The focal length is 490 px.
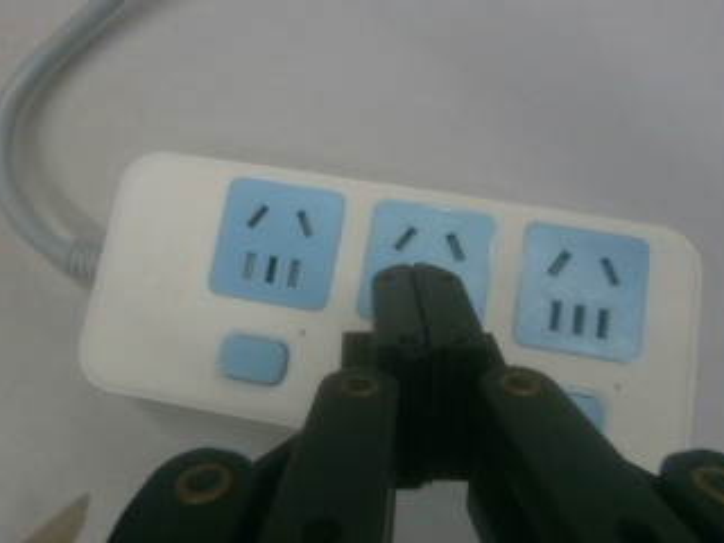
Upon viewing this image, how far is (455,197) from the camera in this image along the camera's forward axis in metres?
0.136

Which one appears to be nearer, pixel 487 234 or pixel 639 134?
pixel 487 234

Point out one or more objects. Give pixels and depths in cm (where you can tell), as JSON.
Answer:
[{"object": "white table", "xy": [625, 102], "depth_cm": 16.9}, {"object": "white power strip", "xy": [161, 204], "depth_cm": 14.1}, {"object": "blue button", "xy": [250, 360], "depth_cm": 13.1}, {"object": "grey cable", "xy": [3, 136]}]

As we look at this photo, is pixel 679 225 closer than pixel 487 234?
No

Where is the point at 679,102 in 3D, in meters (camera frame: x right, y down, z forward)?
(0.110, -0.059, 0.168)

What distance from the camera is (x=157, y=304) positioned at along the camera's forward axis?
136 mm

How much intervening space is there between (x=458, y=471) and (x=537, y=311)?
0.063 m

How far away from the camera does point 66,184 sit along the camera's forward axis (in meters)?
0.174

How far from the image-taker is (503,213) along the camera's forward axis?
13.4cm

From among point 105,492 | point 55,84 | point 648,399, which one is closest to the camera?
point 648,399

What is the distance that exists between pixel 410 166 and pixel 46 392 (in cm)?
14.4

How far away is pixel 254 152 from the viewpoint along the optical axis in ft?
0.566

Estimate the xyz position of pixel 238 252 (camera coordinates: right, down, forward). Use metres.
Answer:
(-0.034, -0.005, 0.137)

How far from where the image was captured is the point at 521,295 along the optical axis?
13.0cm

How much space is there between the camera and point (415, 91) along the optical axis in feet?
0.568

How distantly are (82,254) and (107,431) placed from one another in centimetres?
5.8

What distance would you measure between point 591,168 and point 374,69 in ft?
0.273

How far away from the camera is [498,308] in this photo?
130 millimetres
